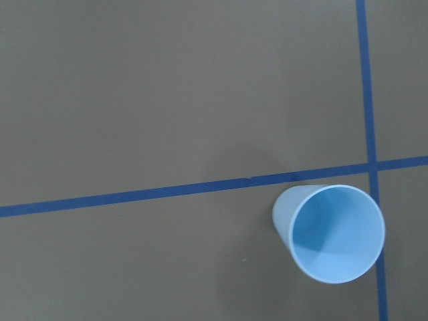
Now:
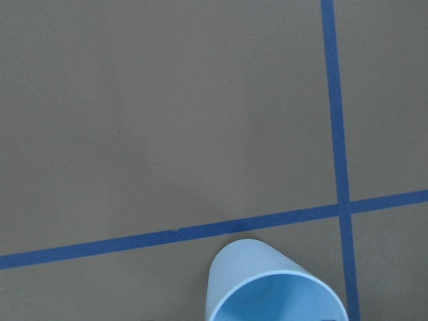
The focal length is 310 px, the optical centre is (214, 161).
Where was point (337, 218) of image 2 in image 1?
[367, 173]
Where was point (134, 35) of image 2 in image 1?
[224, 35]
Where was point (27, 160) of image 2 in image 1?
[146, 123]
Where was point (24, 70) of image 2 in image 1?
[147, 58]
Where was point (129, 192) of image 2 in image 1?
[216, 149]
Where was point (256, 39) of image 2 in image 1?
[310, 39]
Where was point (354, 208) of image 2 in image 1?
[380, 166]
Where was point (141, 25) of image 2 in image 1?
[229, 27]
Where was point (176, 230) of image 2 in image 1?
[249, 178]
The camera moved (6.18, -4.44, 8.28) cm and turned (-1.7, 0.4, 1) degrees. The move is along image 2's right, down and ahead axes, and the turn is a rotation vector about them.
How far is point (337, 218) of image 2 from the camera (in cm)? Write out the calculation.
In image 1: (367, 173)
Lens distortion: small
Without the rotation = (367, 173) rotated by (1.7, -0.4, -1) degrees = (364, 161)
Parallax in y = 161 - 218 = -57 px
Pixels from centre = 161 - 161 = 0 px
Depth = (focal length × move down - pixels from centre × move ahead) / parallax = (310 × (-4.44) - 0 × 8.28) / (-57) = (-1376.4 - 0) / (-57) = -1376.4 / (-57) = 24.1 cm
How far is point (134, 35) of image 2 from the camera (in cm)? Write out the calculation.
In image 1: (224, 35)
Lens distortion: small
Without the rotation = (224, 35) rotated by (1.7, -0.4, -1) degrees = (220, 24)
Parallax in x = 220 - 134 = 86 px
Pixels from centre = 220 - 214 = 6 px
Depth = (focal length × move right - pixels from centre × move ahead) / parallax = (310 × 6.18 - 6 × 8.28) / 86 = (1915.8 - 49.68) / 86 = 1866.12 / 86 = 21.7 cm
